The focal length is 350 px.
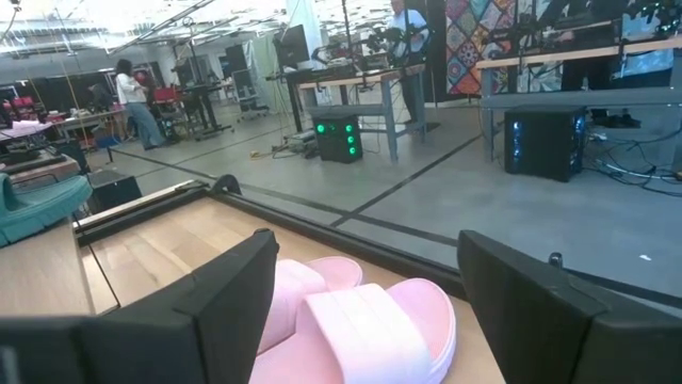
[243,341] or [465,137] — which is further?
[465,137]

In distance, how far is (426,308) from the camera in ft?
0.965

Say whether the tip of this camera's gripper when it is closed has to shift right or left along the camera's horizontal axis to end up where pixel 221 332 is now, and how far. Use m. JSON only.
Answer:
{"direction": "left", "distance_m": 0.033}

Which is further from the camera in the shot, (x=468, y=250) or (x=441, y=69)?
(x=441, y=69)

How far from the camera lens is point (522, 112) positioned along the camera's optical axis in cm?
259.5

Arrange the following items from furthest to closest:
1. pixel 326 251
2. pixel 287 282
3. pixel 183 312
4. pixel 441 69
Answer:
pixel 441 69 > pixel 326 251 > pixel 287 282 > pixel 183 312

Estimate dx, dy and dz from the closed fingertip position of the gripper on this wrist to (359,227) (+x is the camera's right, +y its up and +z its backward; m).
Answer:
(0.139, -0.221, -2.203)

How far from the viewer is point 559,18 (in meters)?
2.645

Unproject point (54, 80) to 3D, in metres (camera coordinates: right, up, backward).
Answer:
(-3.487, 1.373, -4.225)

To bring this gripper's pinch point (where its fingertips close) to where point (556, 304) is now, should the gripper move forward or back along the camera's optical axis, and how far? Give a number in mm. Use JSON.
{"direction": "back", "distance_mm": 44}

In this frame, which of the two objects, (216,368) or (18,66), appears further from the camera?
(18,66)

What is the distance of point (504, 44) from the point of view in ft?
10.129

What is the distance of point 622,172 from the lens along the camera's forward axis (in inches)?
95.60

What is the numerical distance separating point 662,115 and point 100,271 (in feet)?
10.703

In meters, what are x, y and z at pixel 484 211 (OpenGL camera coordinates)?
(0.963, -0.130, -2.255)

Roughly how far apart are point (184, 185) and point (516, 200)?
2.198 m

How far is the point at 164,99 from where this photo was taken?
15.870ft

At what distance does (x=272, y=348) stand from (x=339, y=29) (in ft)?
12.878

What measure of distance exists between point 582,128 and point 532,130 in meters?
0.322

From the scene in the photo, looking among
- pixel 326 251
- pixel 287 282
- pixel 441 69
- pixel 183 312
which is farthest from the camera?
pixel 441 69

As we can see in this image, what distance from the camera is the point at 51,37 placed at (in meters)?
4.148

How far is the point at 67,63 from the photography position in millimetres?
4266

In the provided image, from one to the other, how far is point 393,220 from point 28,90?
4679mm

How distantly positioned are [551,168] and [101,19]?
529.6cm

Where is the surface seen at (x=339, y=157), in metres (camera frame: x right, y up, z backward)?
(0.022, 0.355, -3.569)

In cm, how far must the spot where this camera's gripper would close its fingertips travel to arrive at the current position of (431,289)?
22.2

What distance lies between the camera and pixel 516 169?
9.122 feet
